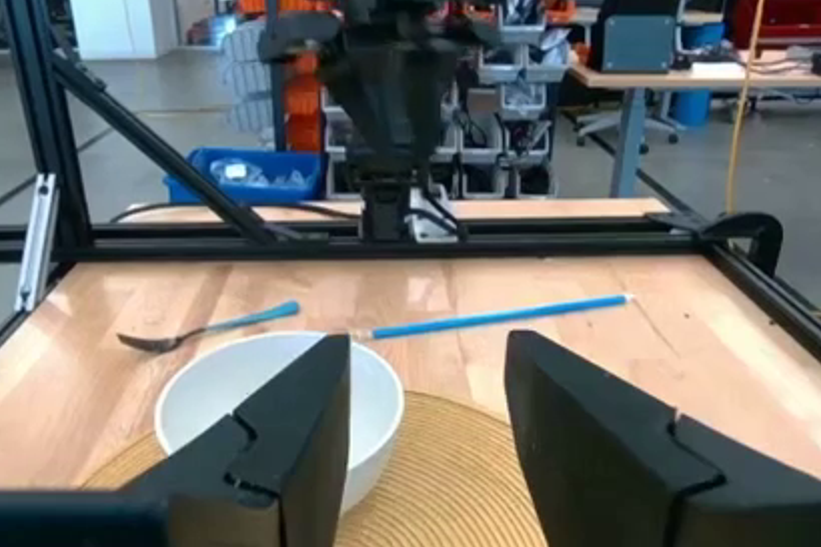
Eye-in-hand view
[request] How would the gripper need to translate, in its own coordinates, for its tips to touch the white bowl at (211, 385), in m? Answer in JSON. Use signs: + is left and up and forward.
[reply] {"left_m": 0.12, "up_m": -0.19, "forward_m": 0.28}
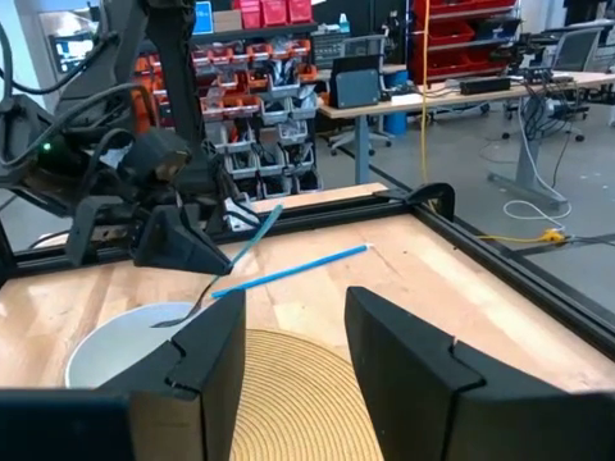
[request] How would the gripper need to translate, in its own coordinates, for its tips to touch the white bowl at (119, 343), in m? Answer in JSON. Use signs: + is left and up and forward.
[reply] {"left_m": 0.15, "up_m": -0.20, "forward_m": 0.26}
